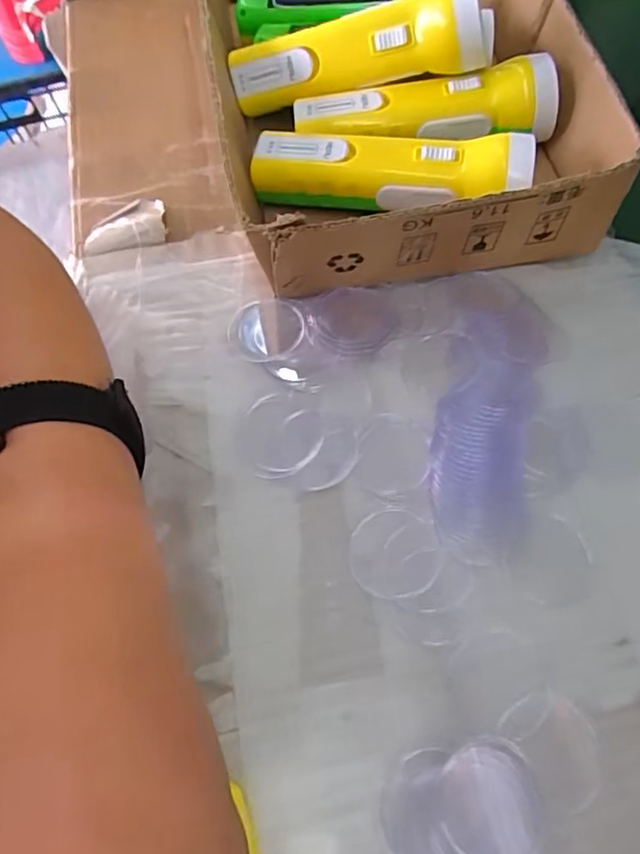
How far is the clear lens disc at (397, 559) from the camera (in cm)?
28.5
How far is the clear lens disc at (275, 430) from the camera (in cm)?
30.9
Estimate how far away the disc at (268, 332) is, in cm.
33.8
